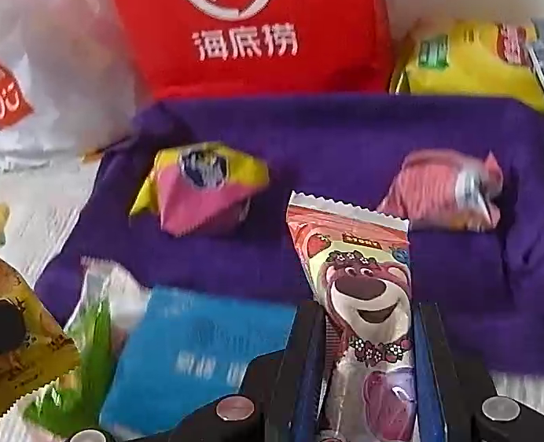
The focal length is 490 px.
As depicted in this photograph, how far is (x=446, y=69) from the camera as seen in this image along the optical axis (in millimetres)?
371

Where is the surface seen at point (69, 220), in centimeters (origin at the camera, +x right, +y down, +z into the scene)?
(-19.2, 0.2, 42.8)

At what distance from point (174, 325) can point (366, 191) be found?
0.583 feet

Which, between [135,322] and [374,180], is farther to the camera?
[374,180]

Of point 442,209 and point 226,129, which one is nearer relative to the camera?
point 442,209

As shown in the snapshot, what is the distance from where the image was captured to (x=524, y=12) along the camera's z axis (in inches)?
15.91

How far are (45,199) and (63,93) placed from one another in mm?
108

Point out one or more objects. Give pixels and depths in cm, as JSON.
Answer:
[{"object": "purple cloth", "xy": [343, 130], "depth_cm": 39.7}, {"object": "pink bear packet", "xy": [358, 366], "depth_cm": 10.1}]

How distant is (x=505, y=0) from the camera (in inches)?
15.84

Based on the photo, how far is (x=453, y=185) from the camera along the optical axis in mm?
275

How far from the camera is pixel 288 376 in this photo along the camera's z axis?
90mm

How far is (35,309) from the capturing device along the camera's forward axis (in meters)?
0.171

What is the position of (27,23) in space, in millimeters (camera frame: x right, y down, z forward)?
(-231, -170, 374)

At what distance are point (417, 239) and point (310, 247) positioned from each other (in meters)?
0.201

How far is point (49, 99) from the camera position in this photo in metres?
0.426

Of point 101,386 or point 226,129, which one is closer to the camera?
point 101,386

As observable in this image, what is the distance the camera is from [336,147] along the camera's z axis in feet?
1.289

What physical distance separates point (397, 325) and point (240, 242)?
0.818 feet
